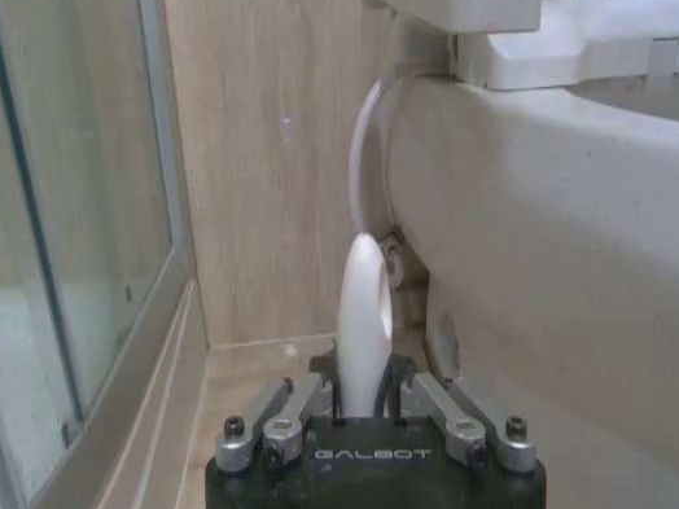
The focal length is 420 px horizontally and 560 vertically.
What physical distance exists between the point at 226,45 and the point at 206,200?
0.604ft

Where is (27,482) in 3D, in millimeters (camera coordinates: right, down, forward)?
(-225, 123, 305)

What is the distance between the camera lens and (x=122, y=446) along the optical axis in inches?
17.61

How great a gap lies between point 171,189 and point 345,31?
327 millimetres

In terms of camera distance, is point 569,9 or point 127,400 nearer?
point 569,9

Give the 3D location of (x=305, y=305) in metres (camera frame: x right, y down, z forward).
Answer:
(-0.062, 0.067, 0.744)

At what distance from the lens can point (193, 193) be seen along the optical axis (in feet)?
2.216

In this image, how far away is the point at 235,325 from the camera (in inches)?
29.00

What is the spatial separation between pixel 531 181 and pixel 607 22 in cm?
19.2

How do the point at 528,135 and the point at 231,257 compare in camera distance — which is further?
the point at 231,257

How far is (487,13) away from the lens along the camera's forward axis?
23.9cm

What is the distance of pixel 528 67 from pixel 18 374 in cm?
44.2

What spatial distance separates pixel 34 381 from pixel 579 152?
42.4cm

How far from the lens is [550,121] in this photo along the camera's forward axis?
295 millimetres

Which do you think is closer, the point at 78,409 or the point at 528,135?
the point at 528,135

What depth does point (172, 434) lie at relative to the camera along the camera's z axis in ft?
1.757

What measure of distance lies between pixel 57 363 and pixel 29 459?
0.069 metres

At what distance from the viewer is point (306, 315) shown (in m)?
0.749

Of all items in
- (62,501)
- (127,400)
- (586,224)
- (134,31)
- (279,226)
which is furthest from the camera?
(279,226)

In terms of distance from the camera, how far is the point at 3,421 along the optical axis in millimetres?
295

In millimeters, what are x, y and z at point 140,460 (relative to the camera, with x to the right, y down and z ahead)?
(-226, 175, 478)

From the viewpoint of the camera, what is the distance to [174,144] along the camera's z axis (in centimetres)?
64.1

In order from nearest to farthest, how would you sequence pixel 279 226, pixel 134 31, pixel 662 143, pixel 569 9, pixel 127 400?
pixel 662 143 < pixel 569 9 < pixel 127 400 < pixel 134 31 < pixel 279 226
